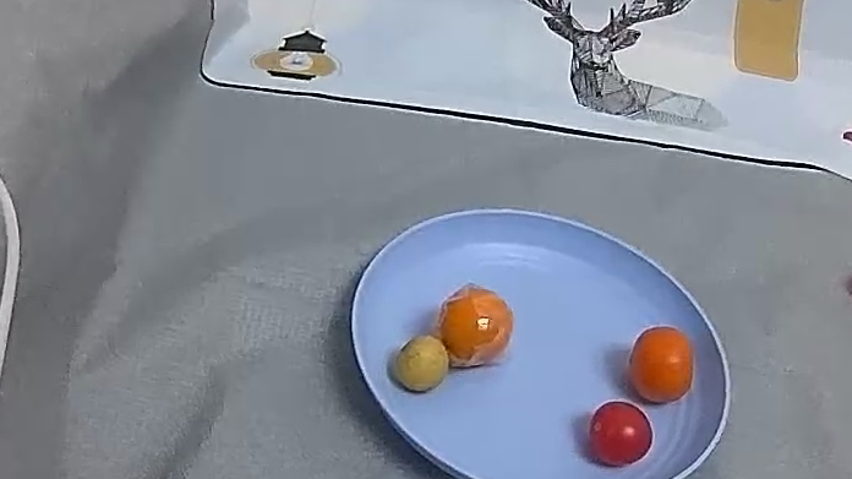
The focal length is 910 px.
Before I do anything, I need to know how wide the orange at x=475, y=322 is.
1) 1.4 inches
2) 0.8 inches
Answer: 1) 1.4 inches
